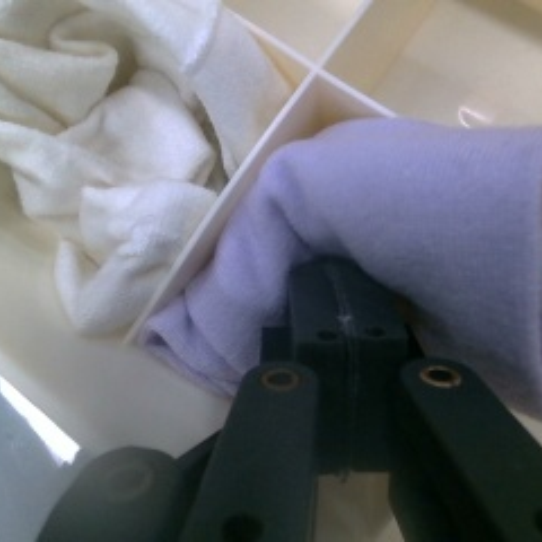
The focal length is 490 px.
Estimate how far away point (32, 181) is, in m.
0.098
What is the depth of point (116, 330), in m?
0.091
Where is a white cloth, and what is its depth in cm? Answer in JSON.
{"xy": [95, 86], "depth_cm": 9.7}
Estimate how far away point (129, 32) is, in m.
0.096
